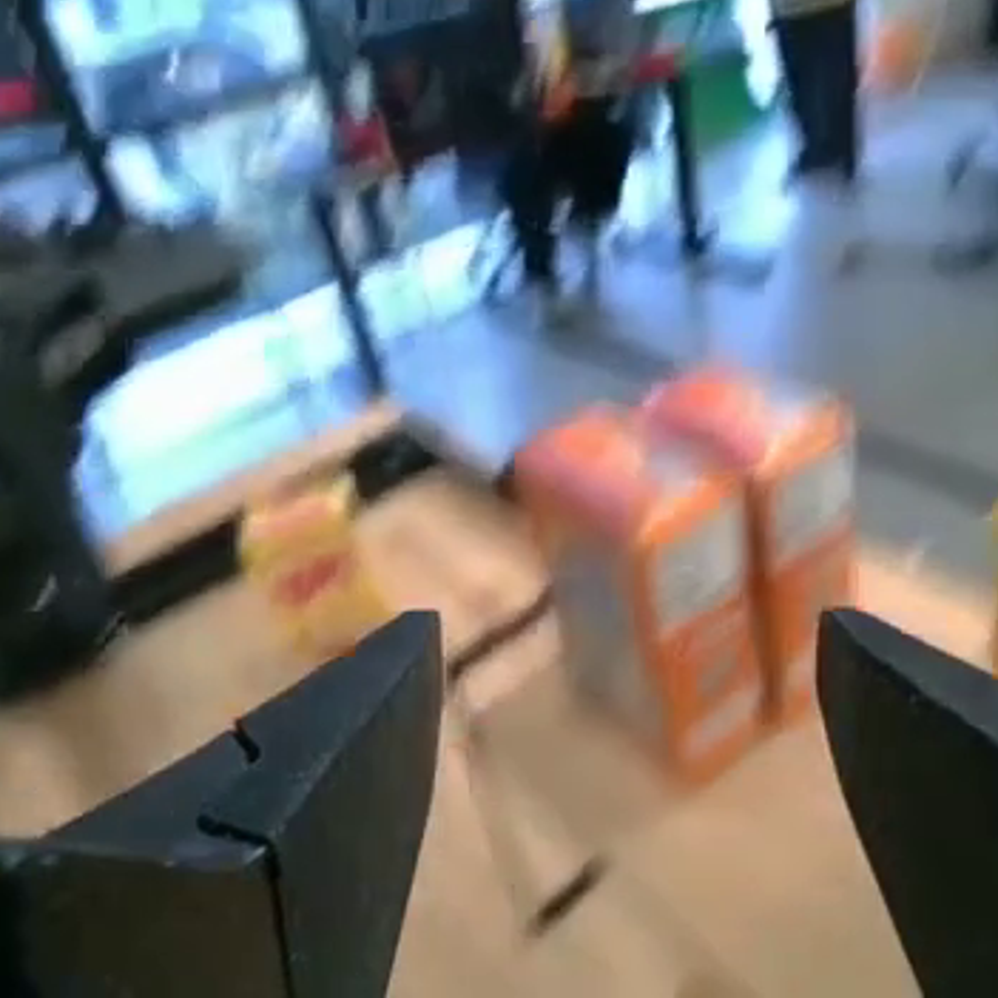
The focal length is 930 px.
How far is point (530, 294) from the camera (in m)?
3.587
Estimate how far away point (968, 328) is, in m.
2.700
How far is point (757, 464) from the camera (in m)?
0.294
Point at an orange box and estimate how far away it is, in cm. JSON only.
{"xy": [635, 510], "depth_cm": 27.8}
